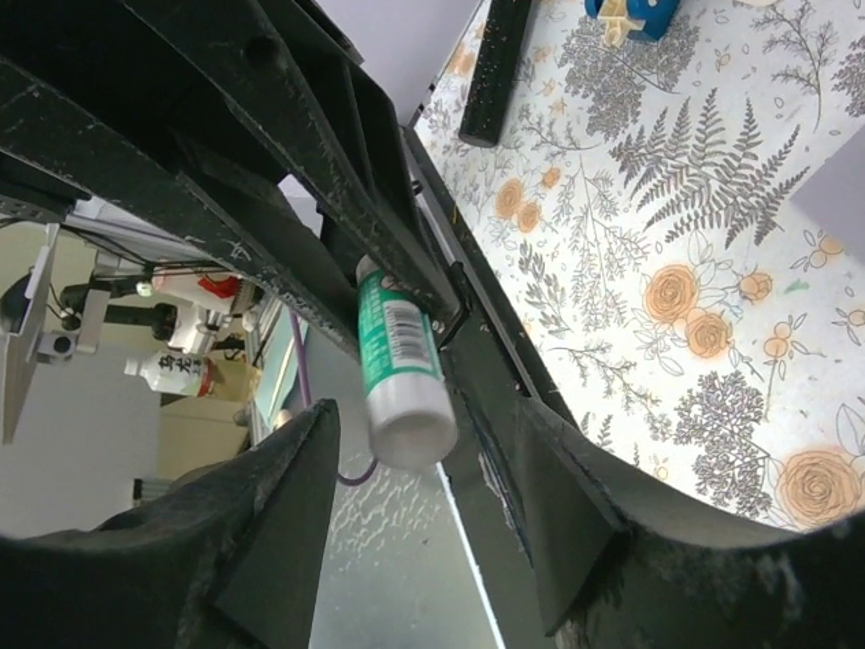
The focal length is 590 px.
(1) gripper aperture needed for the glue stick?
Solution: Around 1.8 cm
(2) Give me the range from the camera to the glue stick.
Solution: Around 12.8 cm
